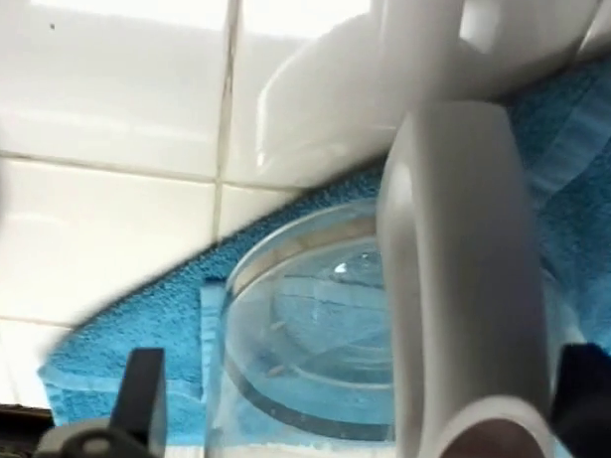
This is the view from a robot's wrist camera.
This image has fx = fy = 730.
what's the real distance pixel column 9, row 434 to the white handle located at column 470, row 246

about 34.4 cm

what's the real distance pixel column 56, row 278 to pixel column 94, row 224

about 4.7 cm

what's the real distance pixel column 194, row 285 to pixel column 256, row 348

about 4.2 cm

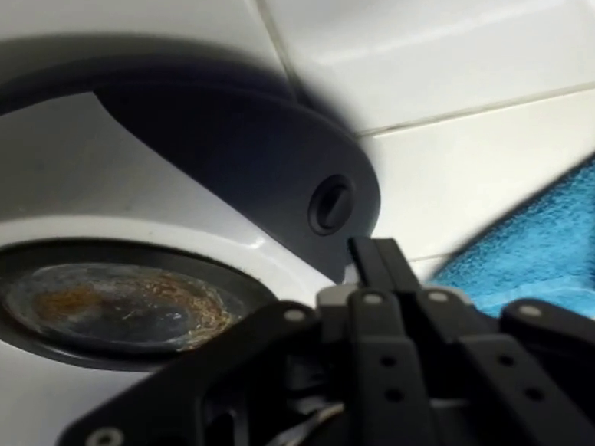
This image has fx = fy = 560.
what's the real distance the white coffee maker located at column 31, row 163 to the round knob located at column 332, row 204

about 10.8 cm

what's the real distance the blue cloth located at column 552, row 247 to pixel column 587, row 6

about 13.5 cm

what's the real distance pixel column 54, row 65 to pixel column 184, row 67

about 4.6 cm

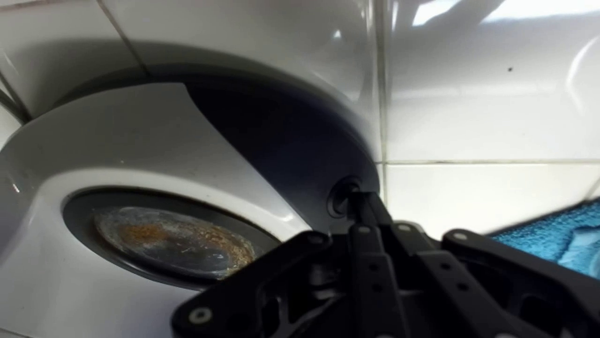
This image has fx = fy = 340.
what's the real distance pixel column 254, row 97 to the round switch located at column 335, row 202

about 6.4 cm

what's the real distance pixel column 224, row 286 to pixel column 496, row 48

about 12.8 cm

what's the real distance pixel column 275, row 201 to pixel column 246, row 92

about 5.2 cm

